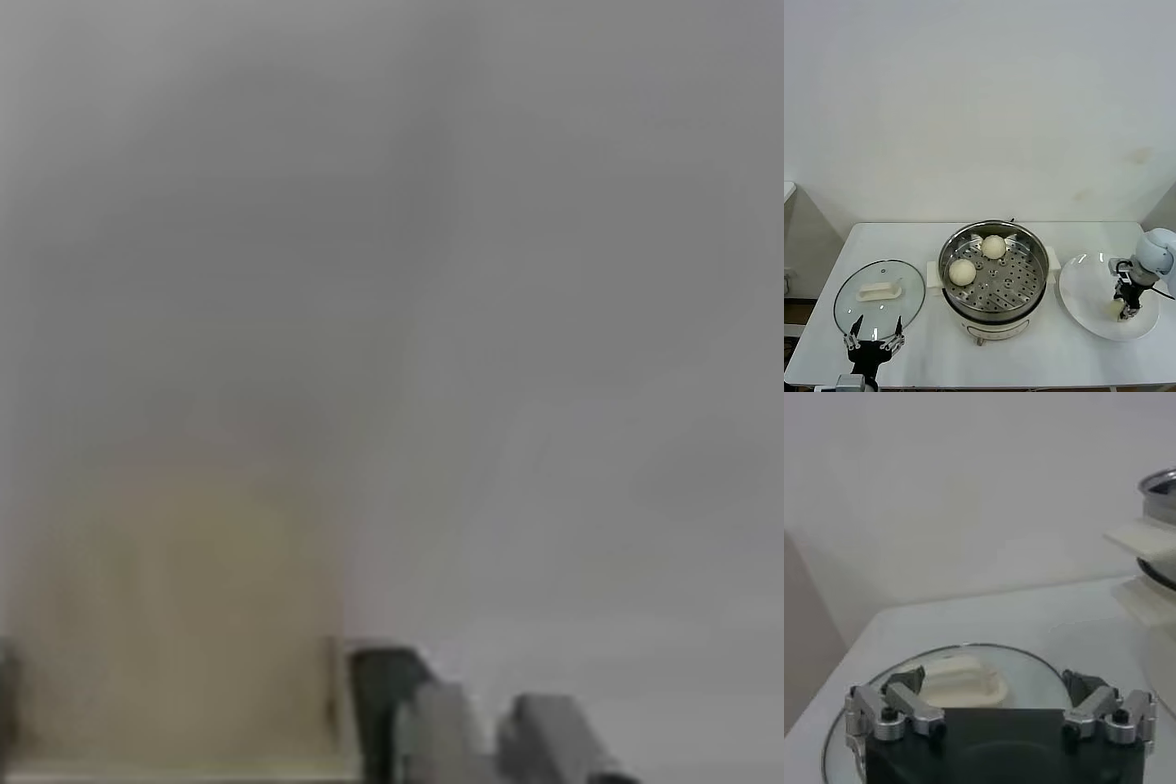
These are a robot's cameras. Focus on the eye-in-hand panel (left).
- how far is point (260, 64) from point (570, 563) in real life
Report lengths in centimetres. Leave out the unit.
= 10.8
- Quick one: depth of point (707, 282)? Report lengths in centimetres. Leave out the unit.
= 23.9
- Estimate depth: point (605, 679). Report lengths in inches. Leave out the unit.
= 9.6
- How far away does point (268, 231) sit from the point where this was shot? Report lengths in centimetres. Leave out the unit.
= 22.4
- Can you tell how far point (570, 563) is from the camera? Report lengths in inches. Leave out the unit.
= 9.5
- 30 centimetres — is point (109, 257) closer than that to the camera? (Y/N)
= Y
